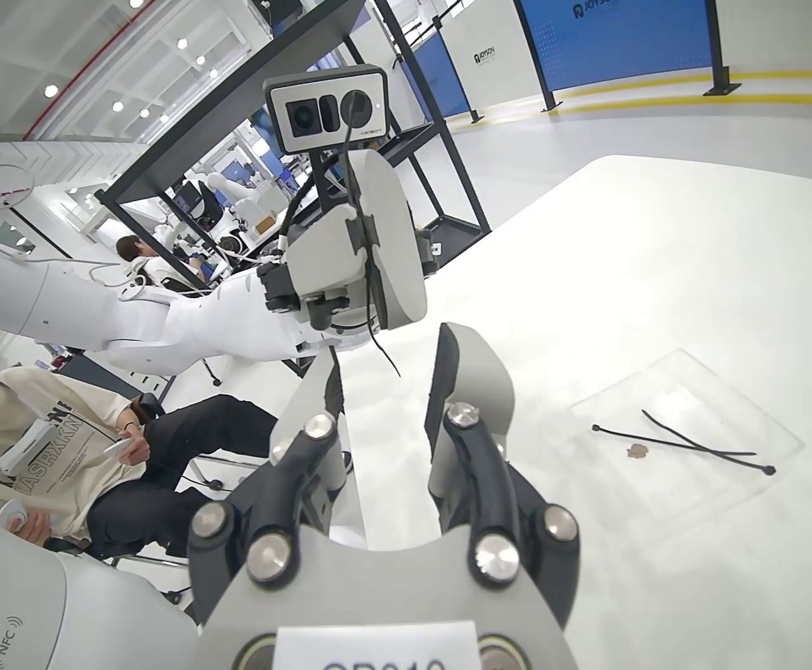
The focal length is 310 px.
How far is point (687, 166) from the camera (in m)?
0.378
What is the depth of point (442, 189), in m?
2.456
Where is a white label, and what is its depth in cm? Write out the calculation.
Pixel: (449, 645)
Edges: (276, 645), (478, 645)
Span in pixels = 478 - 276 = 202 px
True span: about 3.4 cm
Depth = focal length * true span / span in pixels = 310 * 3.4 / 202 = 5.2 cm
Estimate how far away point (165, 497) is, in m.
0.791
